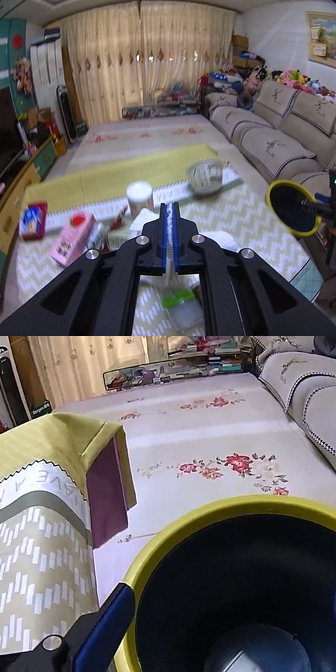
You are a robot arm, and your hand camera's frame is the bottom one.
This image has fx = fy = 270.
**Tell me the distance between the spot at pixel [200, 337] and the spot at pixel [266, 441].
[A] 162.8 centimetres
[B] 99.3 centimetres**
[A]

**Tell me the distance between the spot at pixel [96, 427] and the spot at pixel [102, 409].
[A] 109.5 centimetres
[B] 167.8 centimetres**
[B]

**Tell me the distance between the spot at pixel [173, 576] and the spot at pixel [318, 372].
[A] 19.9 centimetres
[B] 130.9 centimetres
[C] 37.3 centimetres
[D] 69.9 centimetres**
[B]

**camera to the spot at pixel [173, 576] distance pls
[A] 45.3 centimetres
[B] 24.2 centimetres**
[B]

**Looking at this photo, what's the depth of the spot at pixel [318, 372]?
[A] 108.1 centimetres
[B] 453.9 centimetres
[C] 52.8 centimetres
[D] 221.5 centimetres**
[A]

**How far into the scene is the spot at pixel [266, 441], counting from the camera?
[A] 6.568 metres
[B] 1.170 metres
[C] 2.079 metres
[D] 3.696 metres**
[B]

